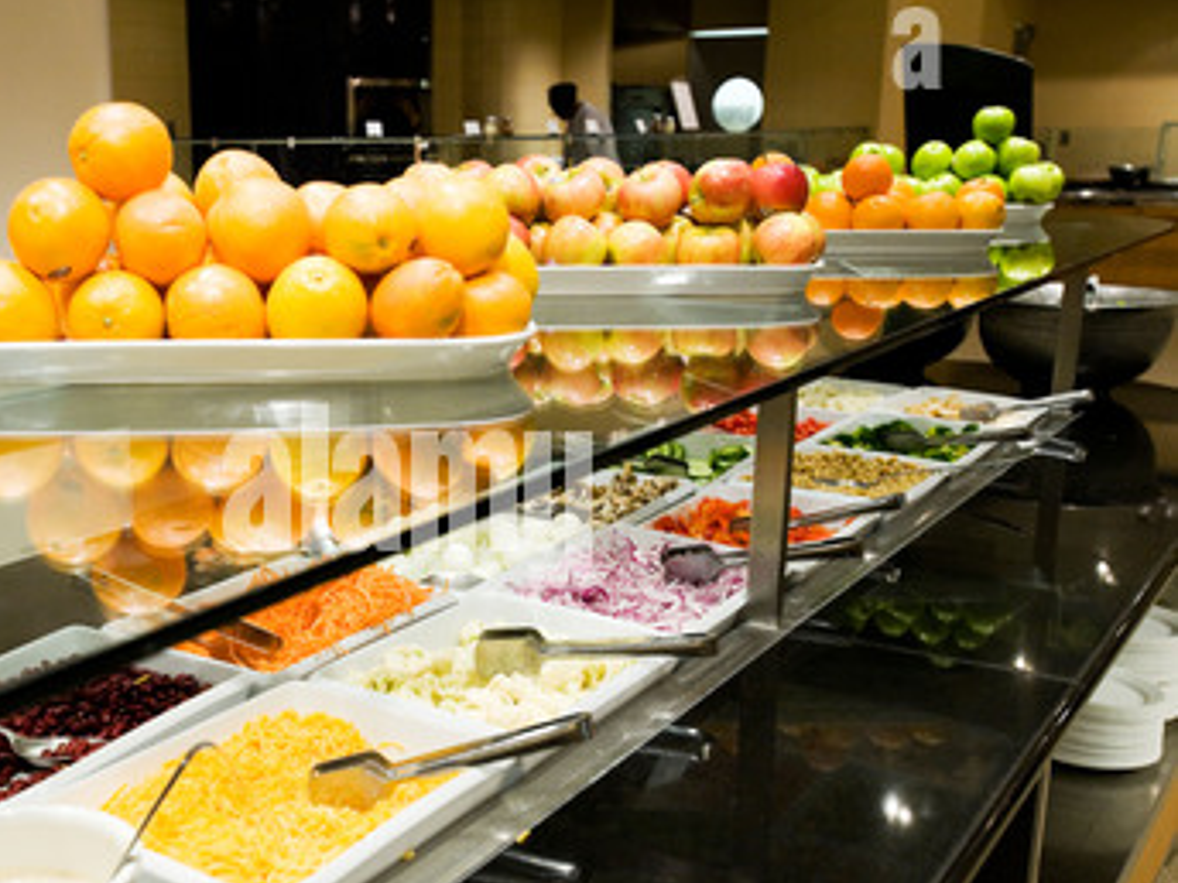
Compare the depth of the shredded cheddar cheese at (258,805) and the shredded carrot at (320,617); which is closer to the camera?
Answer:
The shredded cheddar cheese
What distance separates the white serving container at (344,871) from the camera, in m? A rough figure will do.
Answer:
1.3m
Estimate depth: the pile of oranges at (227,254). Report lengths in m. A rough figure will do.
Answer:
1.3m
